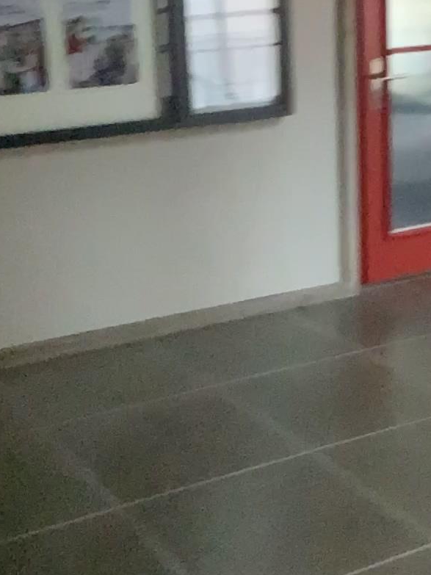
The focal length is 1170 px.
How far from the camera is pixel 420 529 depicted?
131 inches

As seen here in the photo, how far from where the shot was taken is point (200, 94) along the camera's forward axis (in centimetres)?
490

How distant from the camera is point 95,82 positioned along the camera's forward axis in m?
4.68

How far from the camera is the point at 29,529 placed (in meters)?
3.42

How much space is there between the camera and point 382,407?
13.7 feet

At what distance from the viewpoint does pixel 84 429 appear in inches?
161

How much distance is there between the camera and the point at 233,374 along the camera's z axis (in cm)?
455
